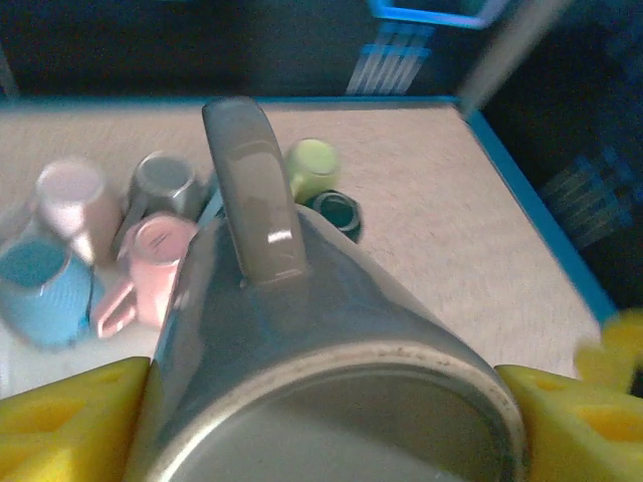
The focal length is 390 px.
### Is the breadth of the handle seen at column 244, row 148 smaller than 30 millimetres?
yes

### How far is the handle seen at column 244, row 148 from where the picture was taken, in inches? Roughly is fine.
3 inches

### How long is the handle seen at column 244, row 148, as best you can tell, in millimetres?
41 millimetres

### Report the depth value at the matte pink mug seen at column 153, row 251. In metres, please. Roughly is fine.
0.33 metres

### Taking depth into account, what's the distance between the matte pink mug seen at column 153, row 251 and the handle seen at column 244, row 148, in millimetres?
282 millimetres

